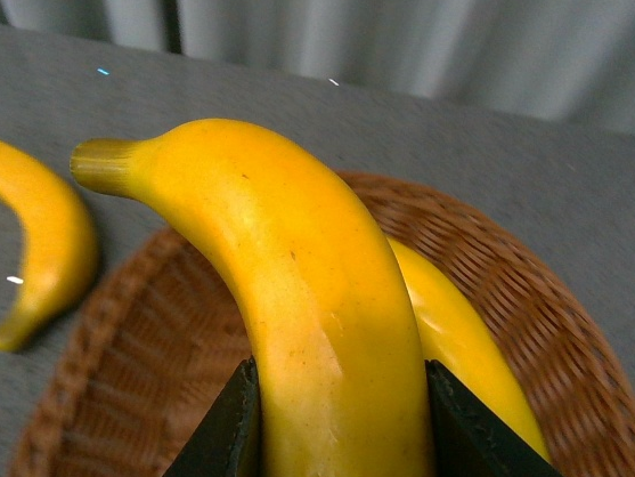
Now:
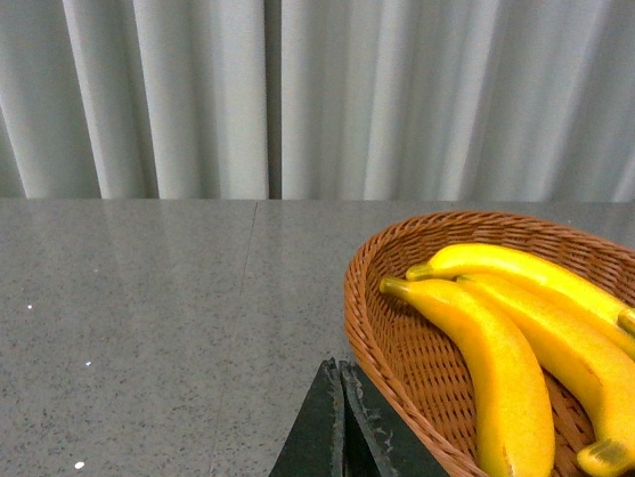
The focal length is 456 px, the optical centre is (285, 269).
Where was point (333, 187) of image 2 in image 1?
[263, 52]
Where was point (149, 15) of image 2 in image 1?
out of view
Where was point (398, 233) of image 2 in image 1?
hidden
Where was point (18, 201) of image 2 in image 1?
out of view
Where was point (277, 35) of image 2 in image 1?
out of view
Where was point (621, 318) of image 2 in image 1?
hidden
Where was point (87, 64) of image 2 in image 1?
out of view
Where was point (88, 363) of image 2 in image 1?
out of view
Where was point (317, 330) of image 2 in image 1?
hidden
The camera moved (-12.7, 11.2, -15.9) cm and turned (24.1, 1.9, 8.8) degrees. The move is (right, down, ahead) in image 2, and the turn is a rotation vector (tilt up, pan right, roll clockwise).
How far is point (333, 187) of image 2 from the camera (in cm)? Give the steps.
Match in image 1: (263, 52)
Lens distortion: small
Corrected for the turn = (263, 52) rotated by (-24.1, -1.9, -8.8) degrees = (235, 264)
Parallax in x = 235 - 333 = -98 px
Pixels from centre = 235 - 285 = -50 px
Depth = (focal length × move right - pixels from centre × move ahead) / parallax = (456 × (-12.7) - (-50) × (-15.9)) / (-98) = (-5791.2 - 795) / (-98) = -6586.2 / (-98) = 67.2 cm
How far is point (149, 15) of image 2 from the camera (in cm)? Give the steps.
Match in image 1: out of view, so can't triangulate
Estimated depth ≈ 53.3 cm
